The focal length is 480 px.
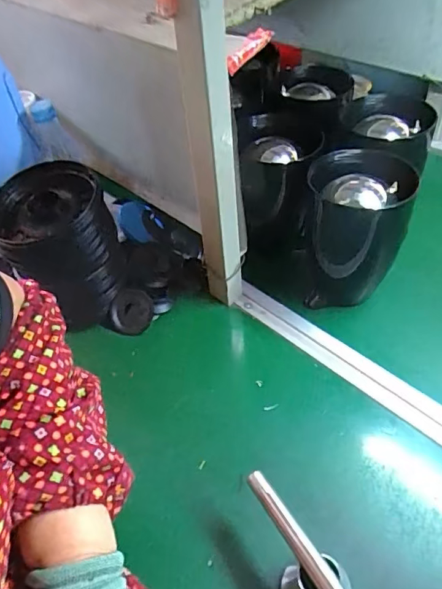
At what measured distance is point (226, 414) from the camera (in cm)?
57.9

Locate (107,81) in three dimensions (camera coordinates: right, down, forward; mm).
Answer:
(-164, -307, 701)

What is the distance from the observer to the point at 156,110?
2.135 feet

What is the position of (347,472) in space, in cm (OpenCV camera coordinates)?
(13.5, 19.0, 51.7)

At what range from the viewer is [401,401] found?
57.0 centimetres

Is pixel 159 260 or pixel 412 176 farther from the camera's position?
pixel 159 260

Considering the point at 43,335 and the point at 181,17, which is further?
the point at 181,17

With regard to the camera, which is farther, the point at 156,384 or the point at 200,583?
the point at 156,384

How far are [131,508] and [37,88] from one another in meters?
0.697

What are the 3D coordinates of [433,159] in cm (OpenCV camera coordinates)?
(40.0, -25.4, 91.4)

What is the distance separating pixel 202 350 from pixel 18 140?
0.388 metres

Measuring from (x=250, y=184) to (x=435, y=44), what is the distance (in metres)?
0.512

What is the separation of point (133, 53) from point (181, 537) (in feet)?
1.827

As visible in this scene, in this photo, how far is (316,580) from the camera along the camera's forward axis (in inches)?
15.81

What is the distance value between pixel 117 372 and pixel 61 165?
0.902 ft

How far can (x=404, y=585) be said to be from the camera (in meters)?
0.446

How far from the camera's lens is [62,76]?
0.770 meters

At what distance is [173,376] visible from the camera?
624 millimetres

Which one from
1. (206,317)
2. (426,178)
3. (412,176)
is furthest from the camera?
(426,178)

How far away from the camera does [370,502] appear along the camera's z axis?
1.628 feet

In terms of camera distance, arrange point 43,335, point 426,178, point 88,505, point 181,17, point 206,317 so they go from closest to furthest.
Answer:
point 88,505 < point 43,335 < point 181,17 < point 206,317 < point 426,178

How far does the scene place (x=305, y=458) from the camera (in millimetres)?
533

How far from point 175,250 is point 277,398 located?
293mm
